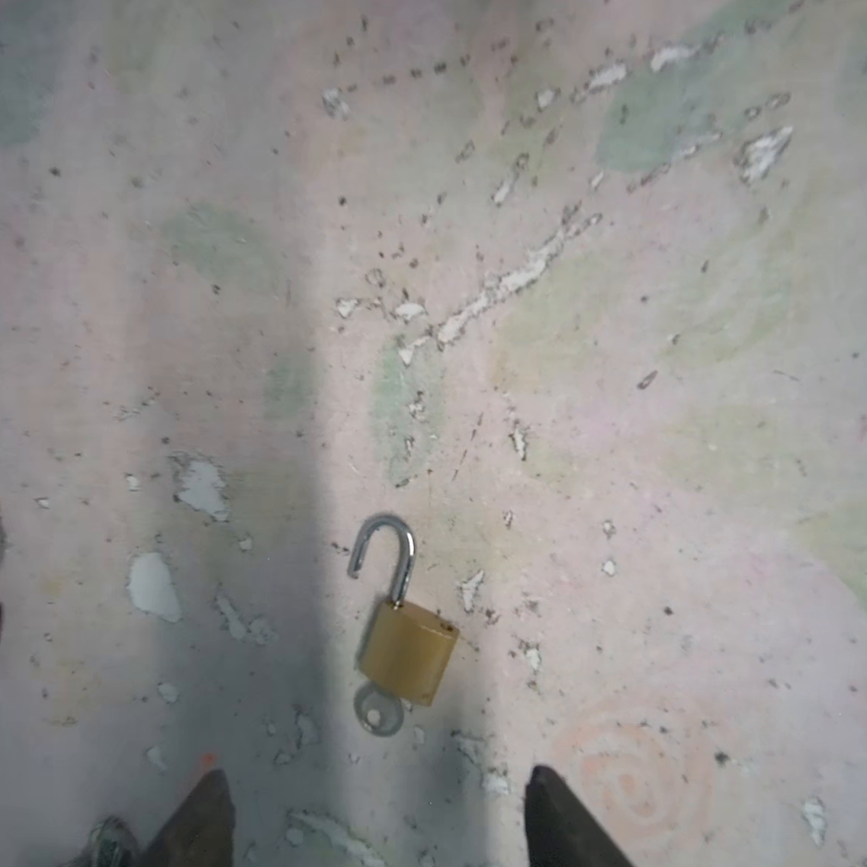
In this photo, is the brass padlock near (412, 639) on the right or the left side of the gripper? right
is the shackle near (377, 521) over 5 centimeters off the gripper axis? nope
